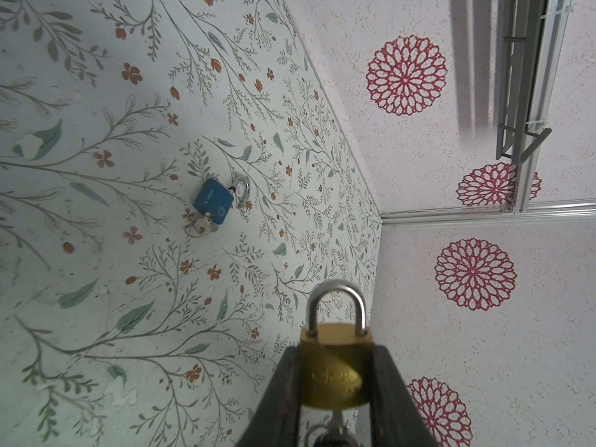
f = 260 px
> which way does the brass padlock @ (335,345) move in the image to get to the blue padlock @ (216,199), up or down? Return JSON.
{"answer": "up"}
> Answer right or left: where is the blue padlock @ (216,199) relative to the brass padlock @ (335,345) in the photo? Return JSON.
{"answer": "left"}
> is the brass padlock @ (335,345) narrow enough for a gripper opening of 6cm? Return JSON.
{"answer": true}
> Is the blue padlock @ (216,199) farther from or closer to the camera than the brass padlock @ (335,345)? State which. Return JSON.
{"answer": "farther"}
